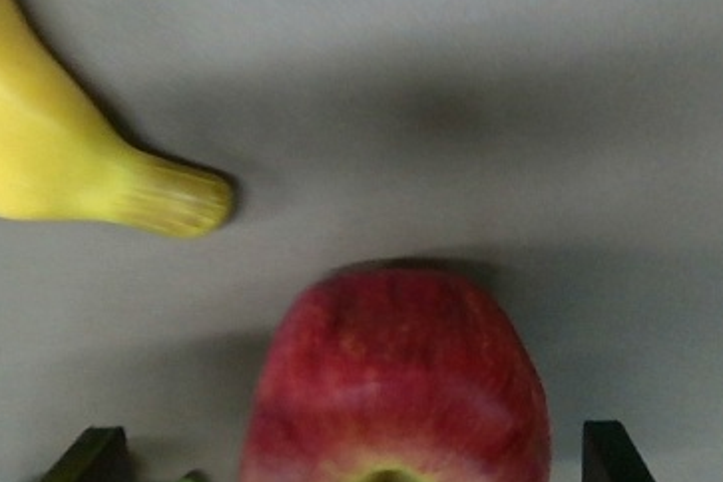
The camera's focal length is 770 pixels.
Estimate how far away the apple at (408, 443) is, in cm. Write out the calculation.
Physical size ~ 6.4 cm
Endpoints: (245, 443), (548, 443)
Apparent size = 548 - 245 = 303 px
Distance from the camera = focal length * physical size / apparent size = 770 * 6.4 / 303 = 16.3 cm
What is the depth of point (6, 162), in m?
0.166
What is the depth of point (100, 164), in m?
0.175
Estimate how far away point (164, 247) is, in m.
0.199
